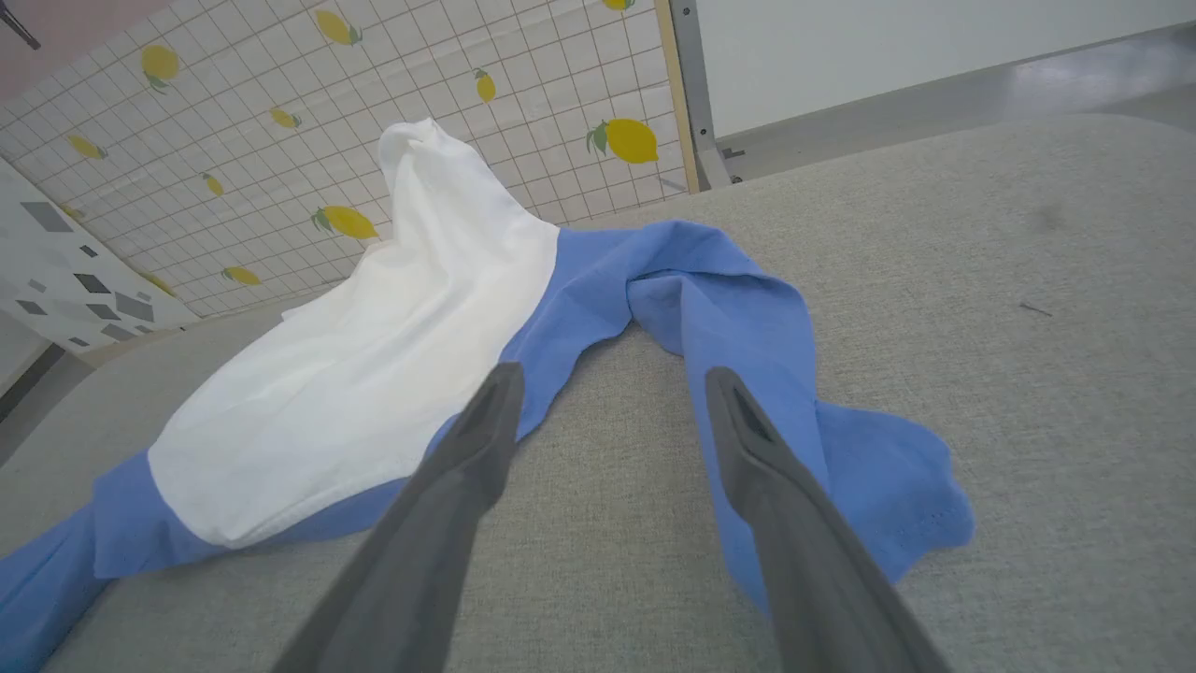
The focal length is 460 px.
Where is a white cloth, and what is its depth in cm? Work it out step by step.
Pixel: (309, 423)
Edge pixels: (218, 544), (493, 177)
Size in pixels = √((493 − 218)² + (544 − 177)²) = 459 px
Real size ≈ 27.5 cm
Depth = focal length × real size / size in pixels = 460 × 27.5 / 459 = 27.6 cm
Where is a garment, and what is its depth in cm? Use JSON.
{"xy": [483, 288], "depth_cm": 31.7}
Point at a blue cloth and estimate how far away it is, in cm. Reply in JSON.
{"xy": [870, 447], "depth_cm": 17.5}
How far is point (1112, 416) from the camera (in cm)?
17.2
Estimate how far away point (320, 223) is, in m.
0.95
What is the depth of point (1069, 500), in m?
0.16
